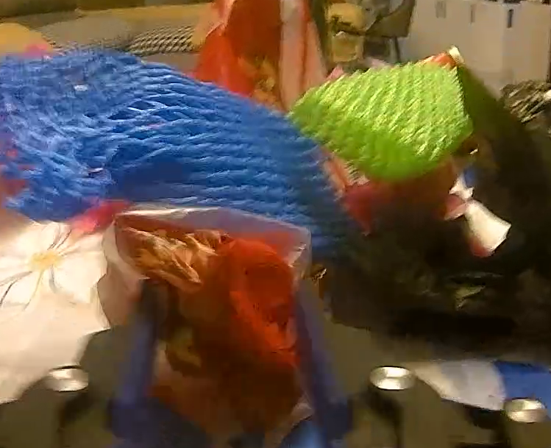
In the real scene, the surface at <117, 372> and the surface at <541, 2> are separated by 494.1 cm, point to point.
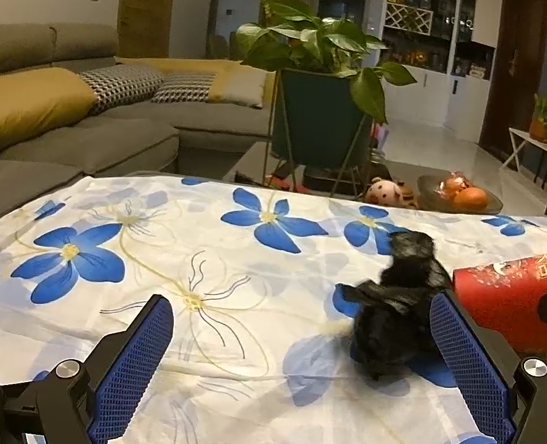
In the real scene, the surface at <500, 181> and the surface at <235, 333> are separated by 293.3 cm, point to point.
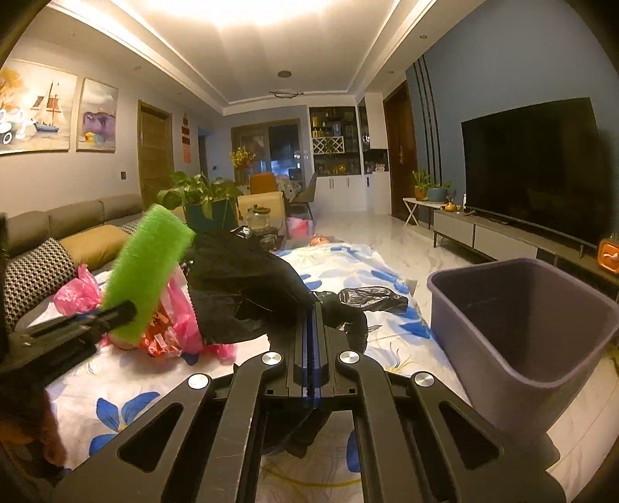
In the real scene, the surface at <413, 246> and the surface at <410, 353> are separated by 238.4 cm, point to point.
